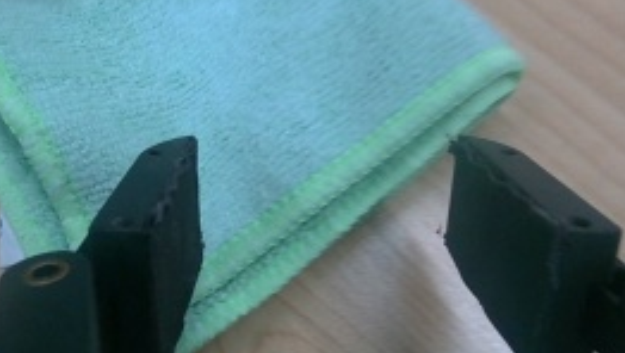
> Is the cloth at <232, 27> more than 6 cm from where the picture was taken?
Yes.
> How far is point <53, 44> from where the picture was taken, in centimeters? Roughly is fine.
11 cm.
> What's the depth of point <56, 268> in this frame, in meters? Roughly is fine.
0.07 m.
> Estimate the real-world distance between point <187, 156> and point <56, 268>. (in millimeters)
28 mm.
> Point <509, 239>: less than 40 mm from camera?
No.
